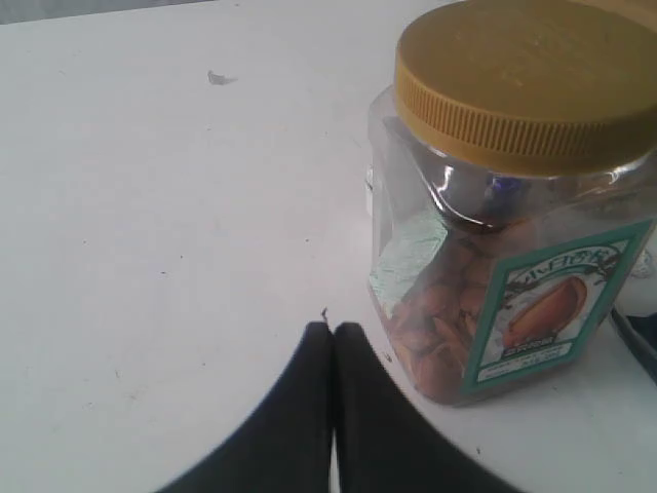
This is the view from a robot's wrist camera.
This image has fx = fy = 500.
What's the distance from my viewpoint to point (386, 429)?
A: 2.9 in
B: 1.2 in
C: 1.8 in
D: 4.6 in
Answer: A
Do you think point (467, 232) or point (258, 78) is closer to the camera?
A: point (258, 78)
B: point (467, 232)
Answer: B
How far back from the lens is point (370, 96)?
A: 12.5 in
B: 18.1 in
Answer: B
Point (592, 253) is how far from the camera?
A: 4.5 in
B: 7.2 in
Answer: B
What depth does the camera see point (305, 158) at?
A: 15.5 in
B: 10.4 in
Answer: A
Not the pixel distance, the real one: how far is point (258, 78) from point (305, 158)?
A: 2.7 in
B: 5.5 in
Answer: B
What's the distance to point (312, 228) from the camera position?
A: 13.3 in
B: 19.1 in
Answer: A
